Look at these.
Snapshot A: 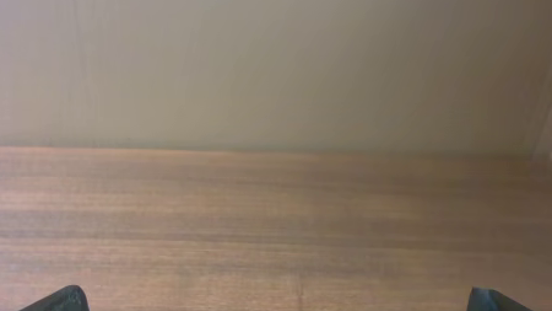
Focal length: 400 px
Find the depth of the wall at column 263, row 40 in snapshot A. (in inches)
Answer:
It's roughly 22.8 inches from the lens.
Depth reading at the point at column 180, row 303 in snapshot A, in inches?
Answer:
13.3 inches.
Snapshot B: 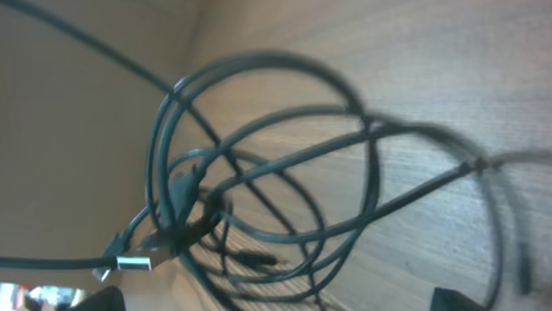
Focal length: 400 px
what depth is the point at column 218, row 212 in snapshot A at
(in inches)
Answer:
It's 18.4 inches away.
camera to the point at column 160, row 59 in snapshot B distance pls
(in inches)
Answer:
The camera is 37.0 inches from the point at column 160, row 59 in snapshot B.
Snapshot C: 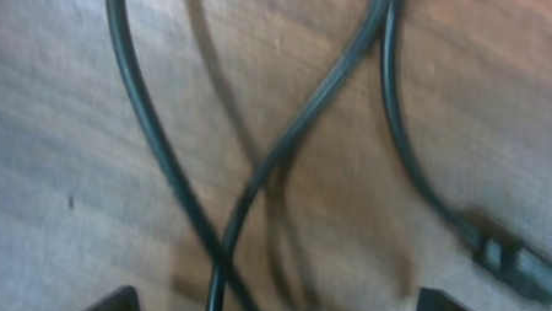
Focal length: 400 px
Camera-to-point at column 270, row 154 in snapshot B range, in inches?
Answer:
19.8 inches from the camera.
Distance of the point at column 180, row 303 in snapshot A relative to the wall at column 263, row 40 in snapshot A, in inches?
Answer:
Roughly 15.1 inches.
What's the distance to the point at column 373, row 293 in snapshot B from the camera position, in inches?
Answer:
12.3 inches, roughly.
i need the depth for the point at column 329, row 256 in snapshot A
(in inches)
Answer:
Maybe 15.8 inches.
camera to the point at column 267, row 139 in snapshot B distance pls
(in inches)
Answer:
The depth is 20.5 inches.
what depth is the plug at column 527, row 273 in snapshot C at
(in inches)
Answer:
3.9 inches, roughly.
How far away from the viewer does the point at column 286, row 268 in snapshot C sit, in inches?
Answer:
That's 4.1 inches.
